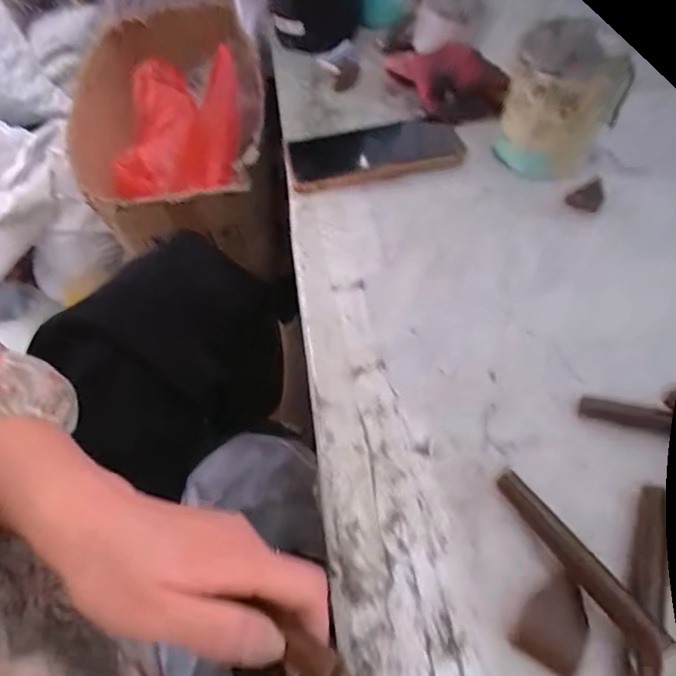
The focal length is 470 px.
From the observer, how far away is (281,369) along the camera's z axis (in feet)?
1.670

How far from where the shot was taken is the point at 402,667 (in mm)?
218

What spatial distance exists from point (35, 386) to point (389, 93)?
472 millimetres

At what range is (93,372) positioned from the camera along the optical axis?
1.476 ft

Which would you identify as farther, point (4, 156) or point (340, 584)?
point (4, 156)

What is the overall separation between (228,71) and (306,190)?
1.705 feet

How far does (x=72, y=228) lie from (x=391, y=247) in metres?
0.707

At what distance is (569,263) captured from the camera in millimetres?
355

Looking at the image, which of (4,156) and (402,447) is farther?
(4,156)

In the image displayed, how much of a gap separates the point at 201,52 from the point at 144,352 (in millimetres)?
635

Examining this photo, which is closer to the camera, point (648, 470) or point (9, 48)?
point (648, 470)

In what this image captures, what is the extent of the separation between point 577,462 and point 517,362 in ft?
0.234

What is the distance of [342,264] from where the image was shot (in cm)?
37.7

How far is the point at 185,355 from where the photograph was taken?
48.0 centimetres

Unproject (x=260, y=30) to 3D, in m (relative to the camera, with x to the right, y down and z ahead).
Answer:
(-0.113, -0.447, 0.681)

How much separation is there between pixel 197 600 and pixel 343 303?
0.216m

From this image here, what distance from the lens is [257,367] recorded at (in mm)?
503

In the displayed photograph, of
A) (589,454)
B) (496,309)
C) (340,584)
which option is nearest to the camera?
(340,584)

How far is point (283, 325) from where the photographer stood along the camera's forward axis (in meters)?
0.492

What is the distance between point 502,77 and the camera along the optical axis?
0.466 m

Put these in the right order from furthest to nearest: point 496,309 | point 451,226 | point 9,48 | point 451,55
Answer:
1. point 9,48
2. point 451,55
3. point 451,226
4. point 496,309

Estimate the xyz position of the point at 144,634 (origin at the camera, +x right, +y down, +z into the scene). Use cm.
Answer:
(-7.6, 11.7, 18.5)

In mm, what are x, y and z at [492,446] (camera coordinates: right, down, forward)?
(92, 65, 281)
